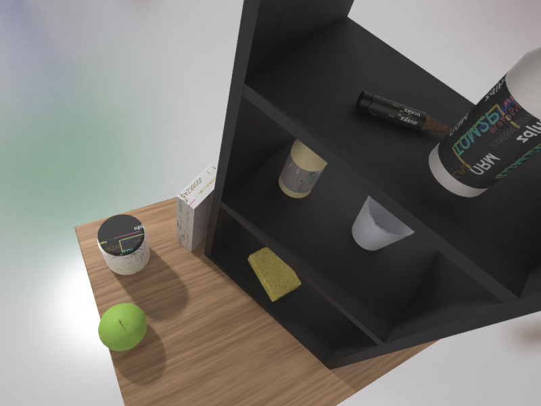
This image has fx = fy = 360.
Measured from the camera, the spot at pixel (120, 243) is 0.61 meters away.
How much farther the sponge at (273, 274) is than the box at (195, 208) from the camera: 0.12 meters.
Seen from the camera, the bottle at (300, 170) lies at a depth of 0.51 meters.
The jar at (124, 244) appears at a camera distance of 0.61 meters.
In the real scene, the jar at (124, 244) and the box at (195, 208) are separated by 0.14 meters, point to point.
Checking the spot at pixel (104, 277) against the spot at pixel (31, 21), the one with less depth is the spot at pixel (104, 277).
